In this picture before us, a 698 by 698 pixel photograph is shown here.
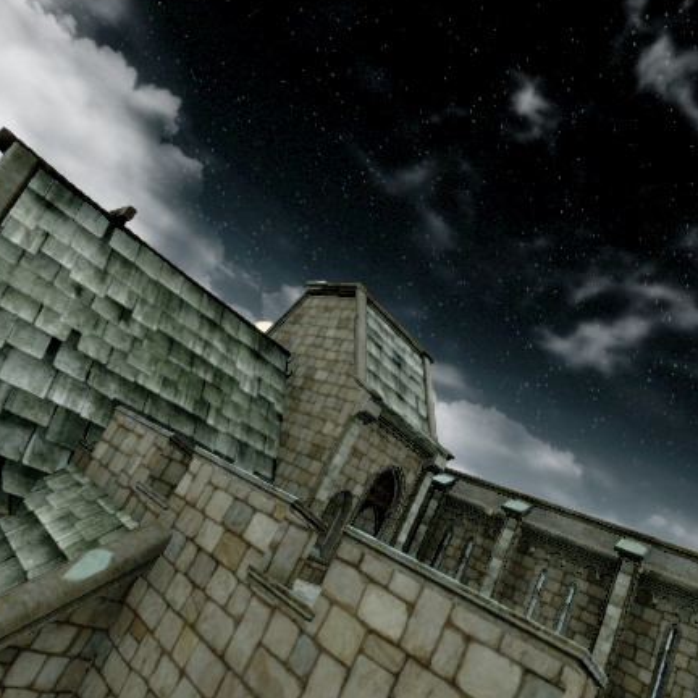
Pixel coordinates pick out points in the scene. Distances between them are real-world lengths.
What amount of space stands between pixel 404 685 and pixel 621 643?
43.9 ft

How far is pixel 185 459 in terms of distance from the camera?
326 inches

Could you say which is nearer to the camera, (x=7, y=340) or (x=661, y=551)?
(x=7, y=340)

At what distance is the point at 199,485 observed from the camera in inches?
273

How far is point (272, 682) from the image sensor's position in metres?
4.67

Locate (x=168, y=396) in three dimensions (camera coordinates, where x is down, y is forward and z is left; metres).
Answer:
(1.15, 12.14, 4.16)

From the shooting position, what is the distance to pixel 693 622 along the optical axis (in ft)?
43.1

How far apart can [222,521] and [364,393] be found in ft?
24.9

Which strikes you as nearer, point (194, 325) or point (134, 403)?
point (134, 403)

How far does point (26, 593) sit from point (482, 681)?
5.17 metres

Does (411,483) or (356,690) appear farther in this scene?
(411,483)

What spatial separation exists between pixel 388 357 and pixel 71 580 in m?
11.4

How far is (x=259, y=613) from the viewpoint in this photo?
17.0 feet

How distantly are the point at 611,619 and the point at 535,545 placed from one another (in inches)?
122

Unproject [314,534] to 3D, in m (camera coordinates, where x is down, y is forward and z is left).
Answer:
(2.19, 6.02, 0.40)

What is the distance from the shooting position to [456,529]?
18621mm

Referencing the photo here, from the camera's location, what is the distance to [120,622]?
6426mm

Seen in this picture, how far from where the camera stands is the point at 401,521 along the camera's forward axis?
50.3 ft

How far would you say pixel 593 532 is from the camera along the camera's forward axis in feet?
51.5

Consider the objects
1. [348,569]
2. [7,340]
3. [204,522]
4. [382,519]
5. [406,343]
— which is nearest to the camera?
[348,569]

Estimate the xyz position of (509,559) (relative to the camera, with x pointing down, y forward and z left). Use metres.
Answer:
(7.01, 16.67, -5.33)

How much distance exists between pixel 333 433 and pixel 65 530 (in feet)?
23.4

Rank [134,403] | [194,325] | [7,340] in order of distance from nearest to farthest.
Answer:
[7,340] → [134,403] → [194,325]
